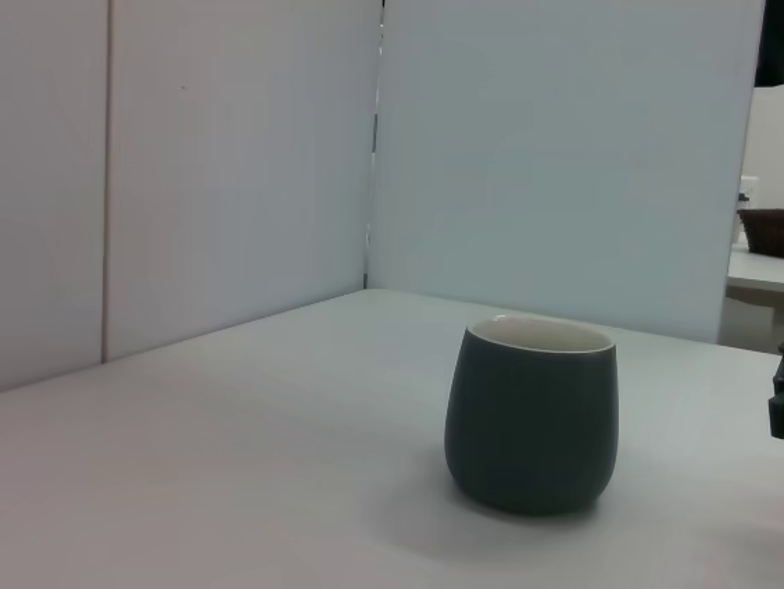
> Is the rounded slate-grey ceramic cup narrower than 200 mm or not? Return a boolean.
true
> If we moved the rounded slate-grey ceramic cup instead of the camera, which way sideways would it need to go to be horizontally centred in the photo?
left
